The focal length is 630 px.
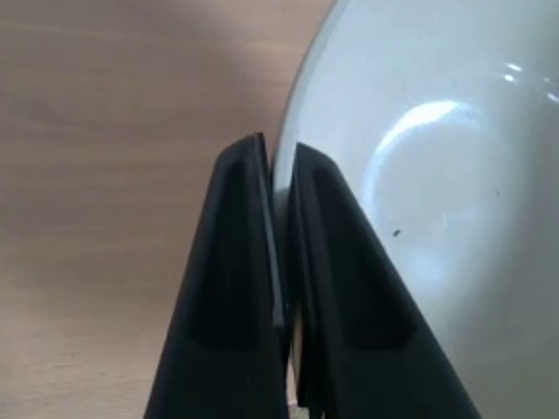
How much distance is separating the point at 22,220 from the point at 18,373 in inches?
1.74

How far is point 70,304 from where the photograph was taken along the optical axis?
0.18 m

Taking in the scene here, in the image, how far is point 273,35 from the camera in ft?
0.85

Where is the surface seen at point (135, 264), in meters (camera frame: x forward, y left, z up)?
(0.190, 0.044, -0.017)

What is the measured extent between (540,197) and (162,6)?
15.2cm

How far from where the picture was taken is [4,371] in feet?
0.53

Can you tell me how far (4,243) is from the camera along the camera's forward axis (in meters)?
0.17

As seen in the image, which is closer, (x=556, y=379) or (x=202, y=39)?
(x=556, y=379)

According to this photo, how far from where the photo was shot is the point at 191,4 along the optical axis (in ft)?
0.80

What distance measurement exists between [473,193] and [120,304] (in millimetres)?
104

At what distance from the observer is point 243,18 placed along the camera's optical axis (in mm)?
255

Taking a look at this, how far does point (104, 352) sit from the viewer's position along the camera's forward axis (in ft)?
0.57

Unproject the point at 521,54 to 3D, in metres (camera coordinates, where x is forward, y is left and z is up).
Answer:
(0.159, -0.060, 0.039)

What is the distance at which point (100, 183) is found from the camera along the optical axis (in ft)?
0.64

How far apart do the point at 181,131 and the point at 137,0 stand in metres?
0.06

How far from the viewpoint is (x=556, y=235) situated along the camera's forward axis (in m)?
0.17

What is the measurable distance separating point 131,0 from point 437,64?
129 mm

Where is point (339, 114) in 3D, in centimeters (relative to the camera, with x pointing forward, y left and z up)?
(14.4, -1.3, 2.2)

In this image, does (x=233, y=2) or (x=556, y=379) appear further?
(x=233, y=2)

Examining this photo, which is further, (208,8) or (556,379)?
(208,8)
